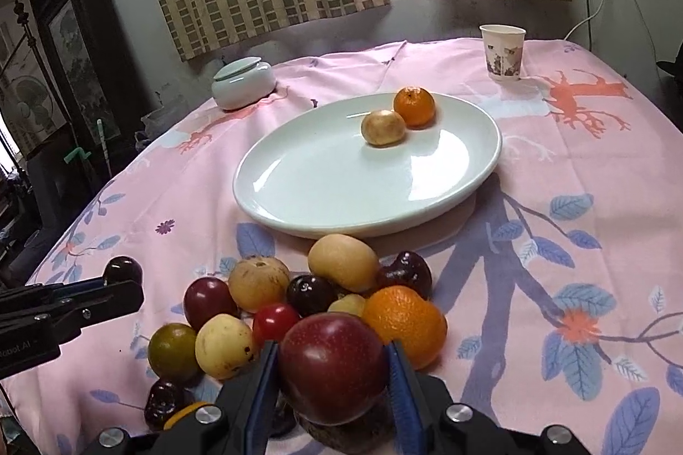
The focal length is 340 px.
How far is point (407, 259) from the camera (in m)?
0.203
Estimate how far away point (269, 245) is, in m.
0.286
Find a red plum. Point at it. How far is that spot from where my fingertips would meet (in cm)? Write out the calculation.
Where the fingertips would meet: at (338, 357), depth ≈ 12.9 cm
Red plum: at (333, 368), depth ≈ 10.1 cm
Ahead = object depth - fingertip depth = 10.1 - 12.9 = -2.8 cm
Right of the fingertips ≈ -0.2 cm
Down from the fingertips ≈ -0.4 cm
Distance = sqrt(ahead^2 + right^2 + down^2) = sqrt((-2.8)^2 + (-0.2)^2 + (-0.4)^2) = 2.8 cm
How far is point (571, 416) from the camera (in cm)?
12.5
